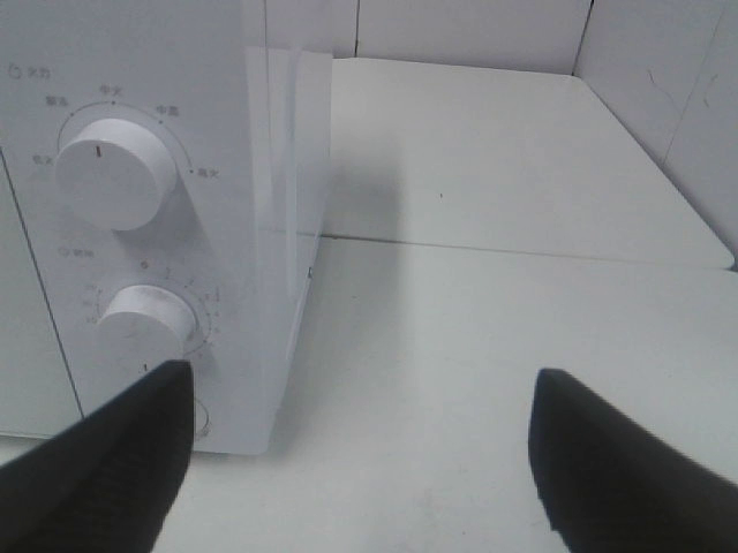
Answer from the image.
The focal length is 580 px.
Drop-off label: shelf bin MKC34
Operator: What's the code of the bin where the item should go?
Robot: MKC34
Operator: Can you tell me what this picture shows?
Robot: It shows a pale appliance-like control panel with round knobs and Chinese markings beside plain white surfaces, with two dark gripper fingers at the bottom.
Operator: Depth to the point at (682, 70), please. Report lengths in centimetres.
Robot: 65.7 cm
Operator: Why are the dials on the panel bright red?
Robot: They aren't red; they're white.
Operator: distance the surface at (401, 195) and the point at (682, 70)
Report lengths in centimetres.
Robot: 35.9 cm
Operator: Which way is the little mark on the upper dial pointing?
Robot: The mark on the upper dial is pointing roughly straight up.
